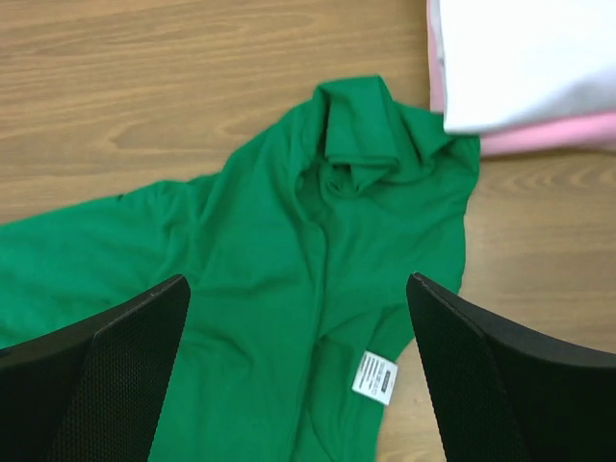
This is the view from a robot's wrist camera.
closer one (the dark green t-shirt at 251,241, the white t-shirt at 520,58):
white t-shirt
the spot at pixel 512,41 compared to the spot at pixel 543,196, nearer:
spot at pixel 512,41
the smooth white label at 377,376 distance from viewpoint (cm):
28.8
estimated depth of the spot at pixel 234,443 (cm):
30.0
